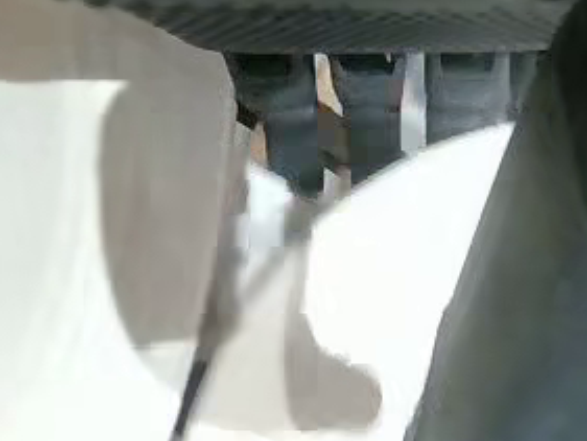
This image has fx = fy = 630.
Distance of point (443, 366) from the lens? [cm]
7.1 cm
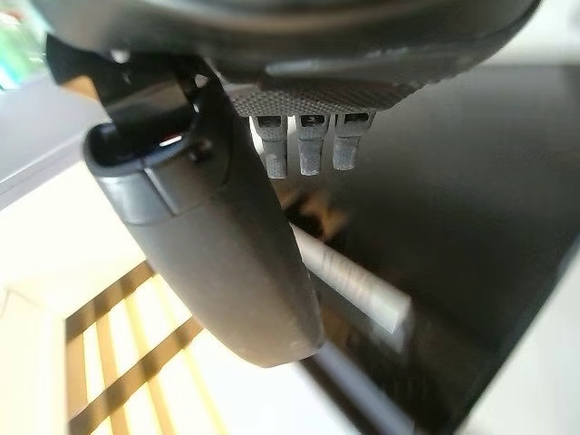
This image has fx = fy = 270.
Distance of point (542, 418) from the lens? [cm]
17.6 cm
